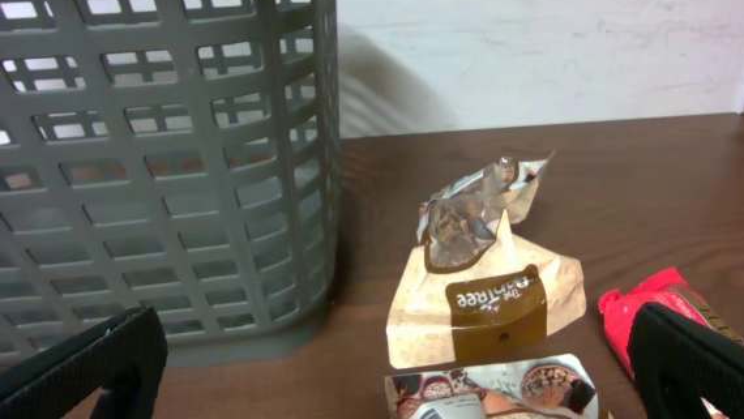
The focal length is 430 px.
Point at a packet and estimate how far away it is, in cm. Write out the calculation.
Position in the image: (538, 388)
Opposite edges: (385, 387), (594, 387)
Span in pixels = 594 - 385 = 209 px
True span ~ 13.0 cm
Distance from the camera = focal length * true span / span in pixels = 430 * 13.0 / 209 = 26.7 cm
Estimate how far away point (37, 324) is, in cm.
23.2
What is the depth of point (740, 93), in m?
0.629
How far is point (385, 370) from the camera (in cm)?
28.4
